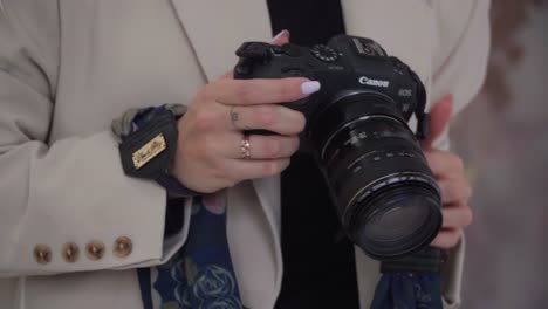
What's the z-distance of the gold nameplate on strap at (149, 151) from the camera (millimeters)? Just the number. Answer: 735
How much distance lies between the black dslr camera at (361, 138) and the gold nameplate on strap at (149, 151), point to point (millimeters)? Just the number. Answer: 145
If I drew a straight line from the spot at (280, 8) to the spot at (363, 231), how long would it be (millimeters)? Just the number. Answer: 199
